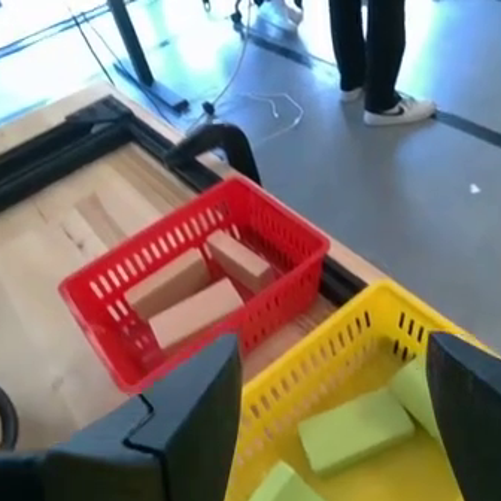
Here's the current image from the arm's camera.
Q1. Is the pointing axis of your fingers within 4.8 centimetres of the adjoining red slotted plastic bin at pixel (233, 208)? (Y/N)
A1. N

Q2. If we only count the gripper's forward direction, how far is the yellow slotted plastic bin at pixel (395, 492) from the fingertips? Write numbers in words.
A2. ten centimetres

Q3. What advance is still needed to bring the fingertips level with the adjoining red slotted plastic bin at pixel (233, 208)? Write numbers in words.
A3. twenty-eight centimetres

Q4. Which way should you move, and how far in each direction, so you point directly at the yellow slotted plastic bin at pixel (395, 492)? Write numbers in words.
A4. right by four centimetres and down by fifteen centimetres

